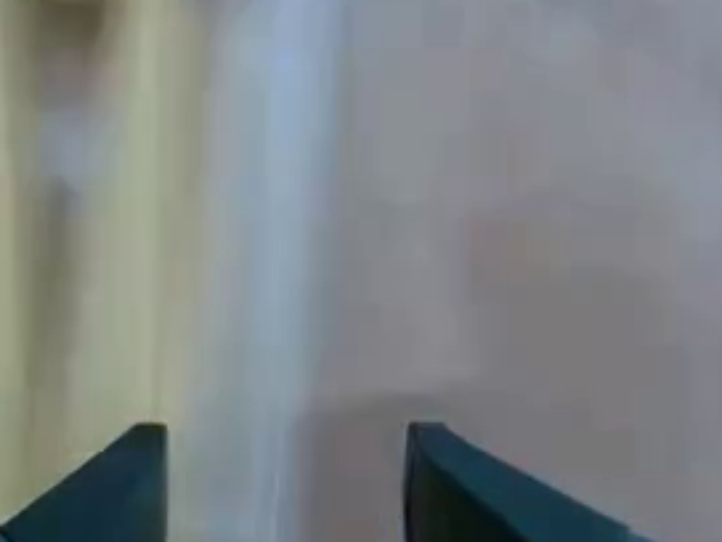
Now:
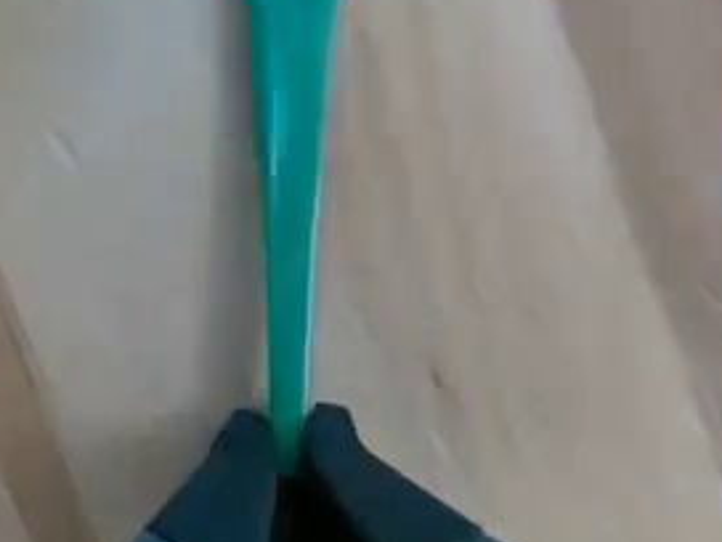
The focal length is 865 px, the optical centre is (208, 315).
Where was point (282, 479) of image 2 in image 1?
on the gripper
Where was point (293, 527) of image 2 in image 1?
on the gripper
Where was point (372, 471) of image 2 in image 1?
on the gripper
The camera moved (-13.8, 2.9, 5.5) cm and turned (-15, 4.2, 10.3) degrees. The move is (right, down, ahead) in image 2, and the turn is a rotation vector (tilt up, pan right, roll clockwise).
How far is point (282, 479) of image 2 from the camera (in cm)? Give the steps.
Same point in image 1: it moves with the camera, so can't triangulate
Estimated depth ≈ 9.2 cm
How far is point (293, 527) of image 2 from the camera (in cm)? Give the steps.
Same point in image 1: it moves with the camera, so can't triangulate
Estimated depth ≈ 9.4 cm
